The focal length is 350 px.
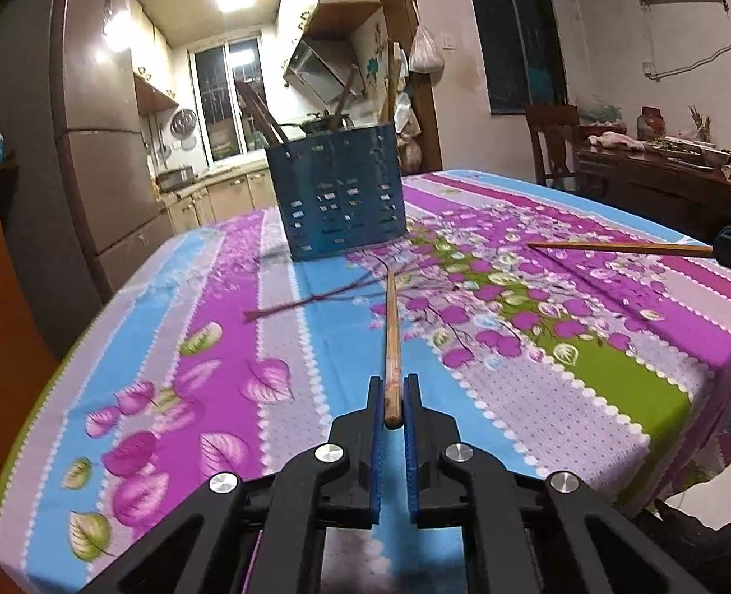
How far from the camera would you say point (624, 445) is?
11.9cm

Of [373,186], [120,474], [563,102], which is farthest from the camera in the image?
[563,102]

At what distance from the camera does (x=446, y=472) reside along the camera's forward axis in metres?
0.075

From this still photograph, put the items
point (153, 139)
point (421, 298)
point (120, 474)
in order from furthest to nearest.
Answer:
point (153, 139)
point (421, 298)
point (120, 474)

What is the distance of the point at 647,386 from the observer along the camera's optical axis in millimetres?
142

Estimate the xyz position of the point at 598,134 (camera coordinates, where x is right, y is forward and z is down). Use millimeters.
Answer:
(1411, 1593, -1006)

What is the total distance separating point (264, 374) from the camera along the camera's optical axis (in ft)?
0.746

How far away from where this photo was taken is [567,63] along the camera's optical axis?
1.687 meters

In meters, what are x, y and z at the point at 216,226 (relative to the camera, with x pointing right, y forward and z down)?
(-0.350, 0.743, -0.163)

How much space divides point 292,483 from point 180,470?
0.137 m

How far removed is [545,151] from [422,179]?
59.46 inches

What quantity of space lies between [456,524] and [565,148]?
7.526 ft

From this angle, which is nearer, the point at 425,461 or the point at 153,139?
the point at 425,461

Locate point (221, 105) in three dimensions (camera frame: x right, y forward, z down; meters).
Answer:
(-1.549, 3.008, -1.993)

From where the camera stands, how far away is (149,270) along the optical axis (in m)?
0.538

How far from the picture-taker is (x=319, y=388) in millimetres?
206

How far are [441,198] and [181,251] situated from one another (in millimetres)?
497

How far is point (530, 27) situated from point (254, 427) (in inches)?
99.78

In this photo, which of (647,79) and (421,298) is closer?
(421,298)

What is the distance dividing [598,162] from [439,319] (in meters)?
1.101

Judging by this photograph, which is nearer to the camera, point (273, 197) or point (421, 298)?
point (421, 298)

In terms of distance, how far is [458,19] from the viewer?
1324mm

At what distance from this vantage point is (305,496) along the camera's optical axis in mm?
65
